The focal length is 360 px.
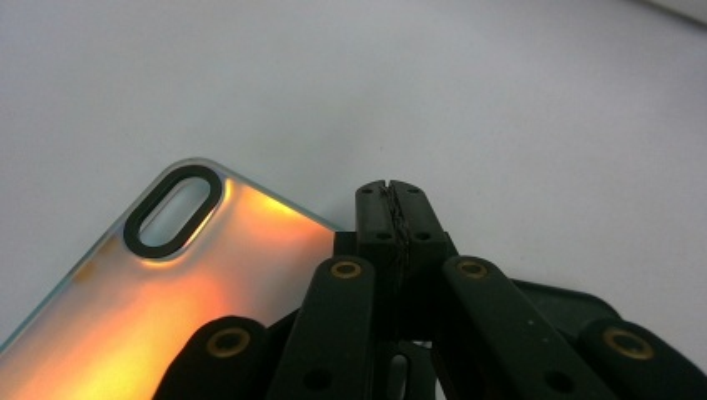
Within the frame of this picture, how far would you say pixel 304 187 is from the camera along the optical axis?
12.5 centimetres

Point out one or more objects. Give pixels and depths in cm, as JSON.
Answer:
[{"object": "translucent orange-glowing phone case", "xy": [157, 300], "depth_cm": 10.7}]

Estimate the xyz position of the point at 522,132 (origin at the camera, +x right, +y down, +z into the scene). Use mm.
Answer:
(66, -26, 140)

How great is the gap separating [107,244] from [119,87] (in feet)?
0.209

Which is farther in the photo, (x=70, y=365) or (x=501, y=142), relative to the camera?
(x=501, y=142)

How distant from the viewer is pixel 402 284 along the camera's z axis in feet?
0.256

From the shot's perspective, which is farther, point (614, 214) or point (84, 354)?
point (614, 214)

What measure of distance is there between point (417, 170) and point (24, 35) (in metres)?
0.166

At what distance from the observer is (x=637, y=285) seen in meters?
0.118

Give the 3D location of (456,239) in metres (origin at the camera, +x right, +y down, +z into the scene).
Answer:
(0.035, 0.013, 0.121)

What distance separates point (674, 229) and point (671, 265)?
0.58 inches

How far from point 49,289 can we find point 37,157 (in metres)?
0.048

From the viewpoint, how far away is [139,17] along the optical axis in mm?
153

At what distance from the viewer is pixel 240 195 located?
0.122 metres

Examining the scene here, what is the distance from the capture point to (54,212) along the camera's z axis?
0.116 meters

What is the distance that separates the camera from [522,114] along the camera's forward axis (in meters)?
0.143

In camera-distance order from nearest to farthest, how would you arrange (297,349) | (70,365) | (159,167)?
(297,349) < (70,365) < (159,167)

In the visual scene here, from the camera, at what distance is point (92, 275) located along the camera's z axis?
109 millimetres
